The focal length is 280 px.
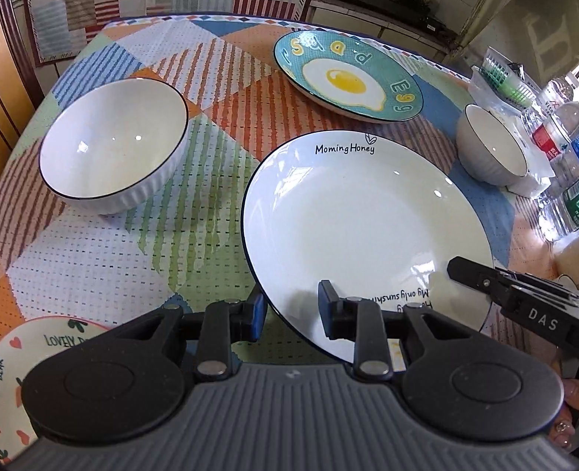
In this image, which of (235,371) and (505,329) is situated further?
(505,329)

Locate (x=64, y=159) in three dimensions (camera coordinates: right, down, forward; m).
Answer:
(-0.166, -0.053, 0.148)

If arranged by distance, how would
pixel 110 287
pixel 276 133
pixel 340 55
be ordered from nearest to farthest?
pixel 110 287 < pixel 276 133 < pixel 340 55

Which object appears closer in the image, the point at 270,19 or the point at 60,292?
the point at 60,292

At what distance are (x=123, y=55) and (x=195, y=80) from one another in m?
0.14

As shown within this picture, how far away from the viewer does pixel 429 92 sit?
0.37 meters

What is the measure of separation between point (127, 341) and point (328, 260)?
0.14 meters

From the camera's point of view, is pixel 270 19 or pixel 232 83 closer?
pixel 232 83

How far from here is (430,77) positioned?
15.84 inches

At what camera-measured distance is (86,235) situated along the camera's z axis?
17.3 centimetres

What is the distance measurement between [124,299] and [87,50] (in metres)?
0.39

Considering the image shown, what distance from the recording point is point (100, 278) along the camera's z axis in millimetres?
164

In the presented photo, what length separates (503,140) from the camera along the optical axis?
28.5 cm

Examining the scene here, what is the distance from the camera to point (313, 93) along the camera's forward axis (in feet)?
0.81

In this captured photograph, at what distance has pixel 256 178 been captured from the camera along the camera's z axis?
0.17m

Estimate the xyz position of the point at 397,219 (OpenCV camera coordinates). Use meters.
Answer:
(0.084, -0.012, 0.204)

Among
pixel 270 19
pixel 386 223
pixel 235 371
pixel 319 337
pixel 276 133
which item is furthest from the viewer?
pixel 270 19

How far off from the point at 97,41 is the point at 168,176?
14.26 inches

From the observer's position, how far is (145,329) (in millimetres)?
79

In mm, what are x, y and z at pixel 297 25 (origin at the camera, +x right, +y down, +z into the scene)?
(13, -356, 374)

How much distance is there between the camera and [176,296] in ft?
0.57

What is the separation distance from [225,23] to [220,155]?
0.949 feet

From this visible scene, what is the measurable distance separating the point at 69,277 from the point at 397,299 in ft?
0.78
